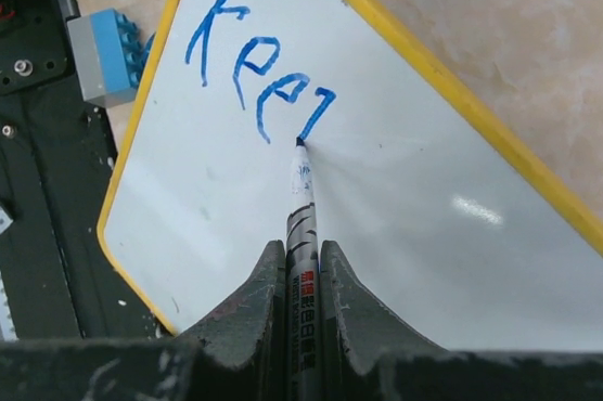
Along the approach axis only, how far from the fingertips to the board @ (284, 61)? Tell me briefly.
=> Roughly 0.068 m.
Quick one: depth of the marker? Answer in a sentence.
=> The depth is 0.119 m.
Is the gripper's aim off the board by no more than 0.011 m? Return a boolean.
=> False
